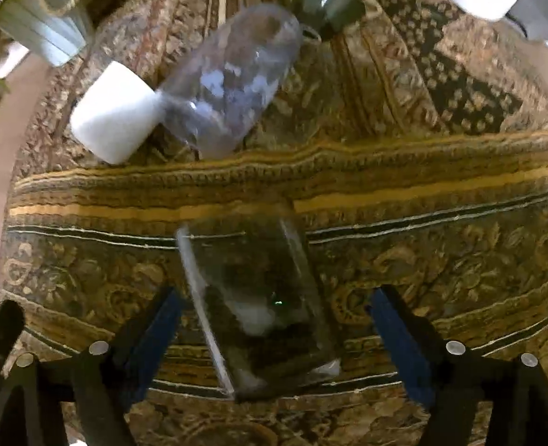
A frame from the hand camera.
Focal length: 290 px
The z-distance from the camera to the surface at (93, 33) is 12.4 inches.
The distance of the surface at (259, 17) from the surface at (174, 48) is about 5.4 inches.
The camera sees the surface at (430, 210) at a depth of 7.0 inches.
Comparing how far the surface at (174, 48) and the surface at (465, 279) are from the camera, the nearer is the surface at (465, 279).
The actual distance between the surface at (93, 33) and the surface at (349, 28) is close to 15.2 inches.
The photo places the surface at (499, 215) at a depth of 6.6 inches.
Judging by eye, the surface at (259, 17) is 6.9 inches from the camera.
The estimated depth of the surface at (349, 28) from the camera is 9.3 inches.
